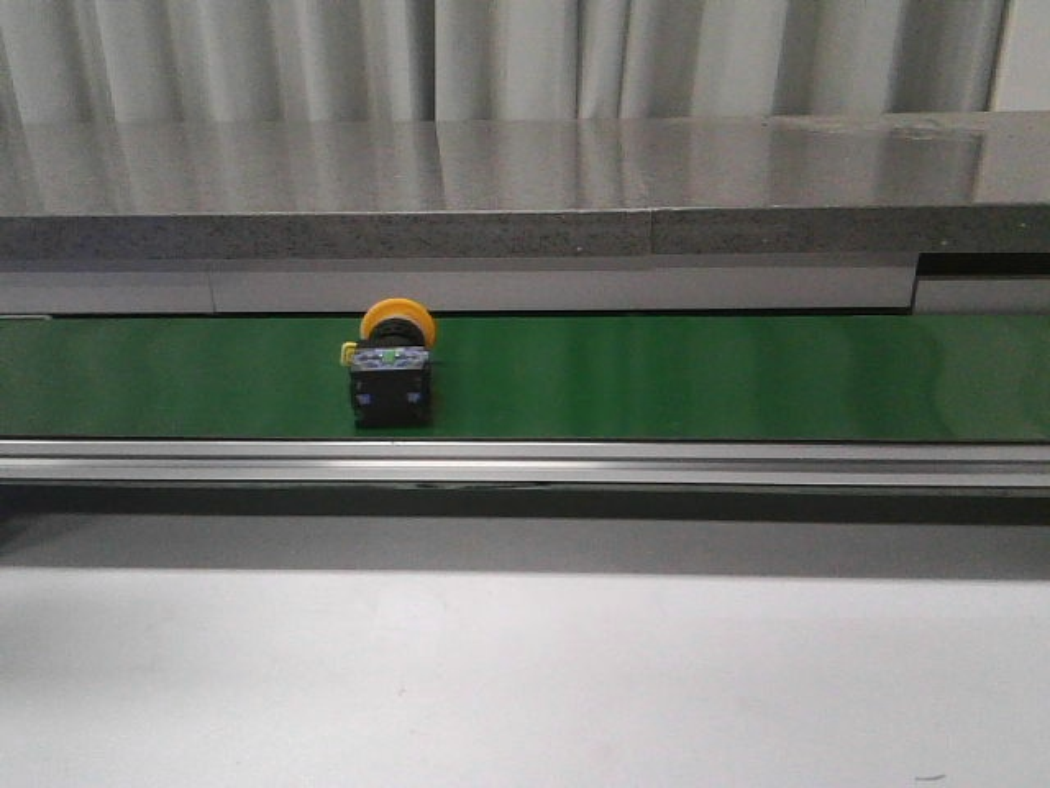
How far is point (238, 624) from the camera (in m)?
0.349
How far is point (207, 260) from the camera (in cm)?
68.5
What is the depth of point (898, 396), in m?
0.383
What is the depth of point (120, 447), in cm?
37.1
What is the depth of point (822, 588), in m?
0.363
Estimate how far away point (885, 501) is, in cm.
42.1
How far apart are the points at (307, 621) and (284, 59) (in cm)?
117.1
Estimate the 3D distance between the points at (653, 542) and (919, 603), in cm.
11.9
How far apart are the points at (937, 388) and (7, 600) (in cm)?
44.5
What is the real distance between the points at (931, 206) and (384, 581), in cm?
51.8
